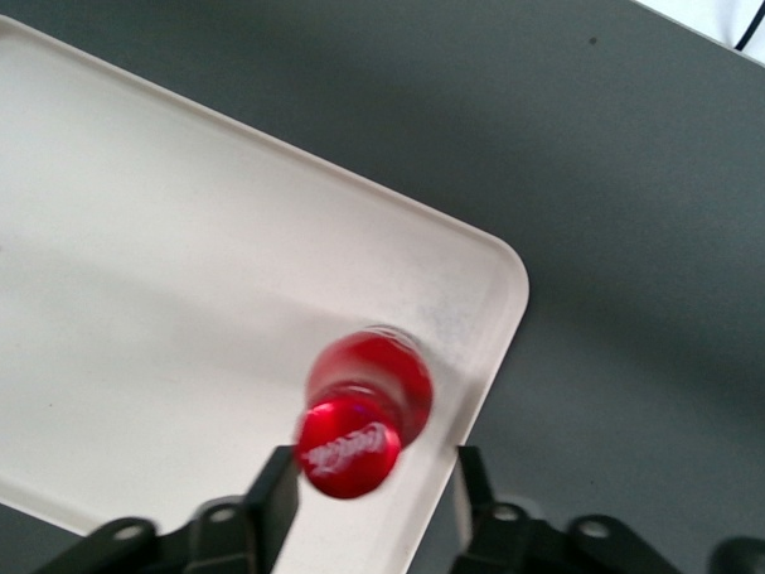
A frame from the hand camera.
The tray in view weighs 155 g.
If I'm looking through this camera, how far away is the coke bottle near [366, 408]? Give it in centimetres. 14.9 centimetres
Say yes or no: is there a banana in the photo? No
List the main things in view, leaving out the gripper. red bottle, white tray, gray surface, black cable
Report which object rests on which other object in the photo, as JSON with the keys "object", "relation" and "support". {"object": "red bottle", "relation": "on", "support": "white tray"}
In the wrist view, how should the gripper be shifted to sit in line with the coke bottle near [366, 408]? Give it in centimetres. 0.1 centimetres to the left, then 2.2 centimetres up
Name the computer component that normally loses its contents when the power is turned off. RAM
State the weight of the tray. 155 g
